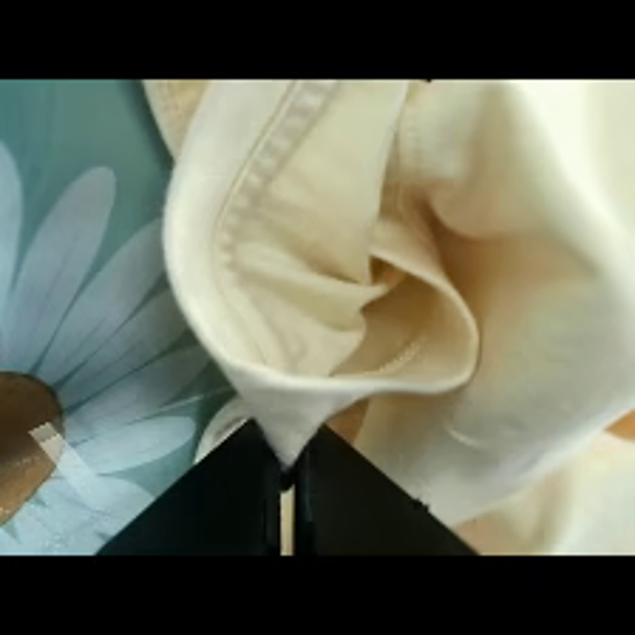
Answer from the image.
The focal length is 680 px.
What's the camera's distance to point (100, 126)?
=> Estimated at 4.9 inches.
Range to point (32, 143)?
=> The camera is 4.6 inches from point (32, 143).
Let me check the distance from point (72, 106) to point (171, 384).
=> About 2.8 inches apart.
